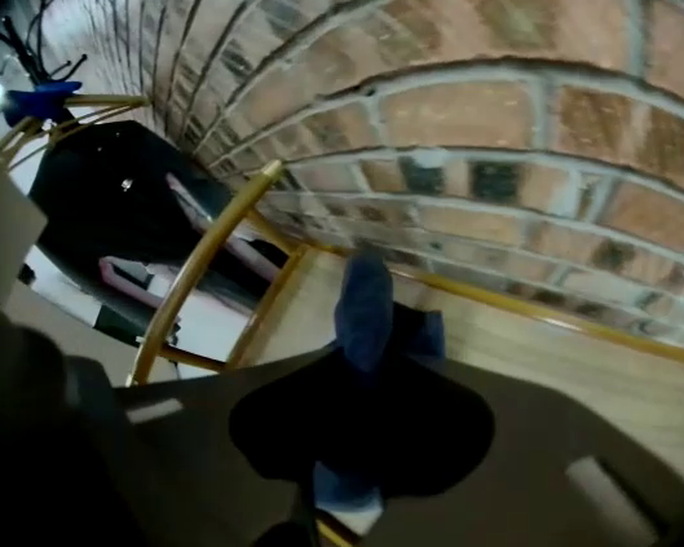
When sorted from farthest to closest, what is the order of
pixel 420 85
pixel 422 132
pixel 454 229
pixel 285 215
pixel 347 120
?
pixel 285 215
pixel 454 229
pixel 347 120
pixel 422 132
pixel 420 85

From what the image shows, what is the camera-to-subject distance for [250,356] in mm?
279

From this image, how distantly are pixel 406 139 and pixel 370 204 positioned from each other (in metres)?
0.118

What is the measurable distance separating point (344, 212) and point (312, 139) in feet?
0.438

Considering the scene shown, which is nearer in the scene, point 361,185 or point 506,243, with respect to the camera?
point 506,243

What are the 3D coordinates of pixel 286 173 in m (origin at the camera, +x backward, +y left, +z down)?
(-0.296, 0.095, -0.163)

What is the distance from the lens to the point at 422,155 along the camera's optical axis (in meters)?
0.143

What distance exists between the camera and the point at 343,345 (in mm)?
98

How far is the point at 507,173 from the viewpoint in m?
0.108

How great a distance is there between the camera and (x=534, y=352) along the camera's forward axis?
0.392ft

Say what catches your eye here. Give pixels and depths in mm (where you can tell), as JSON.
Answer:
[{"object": "cloth", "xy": [366, 300], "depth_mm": 103}, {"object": "panel", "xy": [556, 358]}]

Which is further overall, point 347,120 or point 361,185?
point 361,185

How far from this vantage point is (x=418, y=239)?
26.2 cm

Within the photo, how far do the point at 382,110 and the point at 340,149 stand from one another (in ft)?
0.238

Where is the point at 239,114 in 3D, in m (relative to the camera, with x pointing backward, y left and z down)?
(-0.209, 0.149, -0.217)

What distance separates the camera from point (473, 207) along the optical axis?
15.7 centimetres

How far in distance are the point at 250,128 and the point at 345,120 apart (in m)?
0.173

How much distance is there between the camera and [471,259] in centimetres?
22.8
